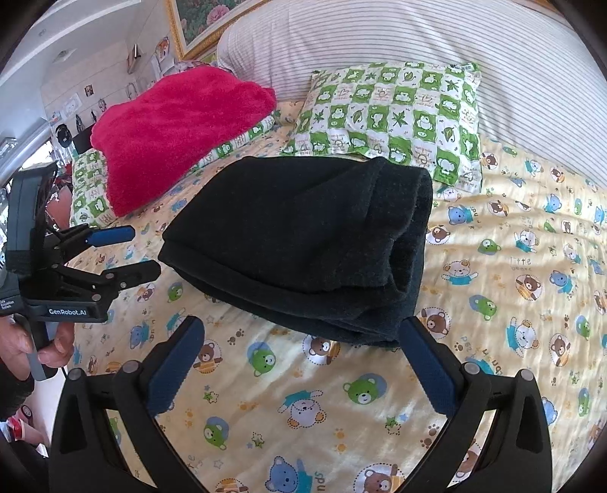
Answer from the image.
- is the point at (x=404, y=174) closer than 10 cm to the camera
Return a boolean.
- false
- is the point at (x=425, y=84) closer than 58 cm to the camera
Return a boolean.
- true
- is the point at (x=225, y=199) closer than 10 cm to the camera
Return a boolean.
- false
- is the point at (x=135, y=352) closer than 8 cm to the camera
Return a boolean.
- false
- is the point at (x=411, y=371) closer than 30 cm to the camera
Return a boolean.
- true
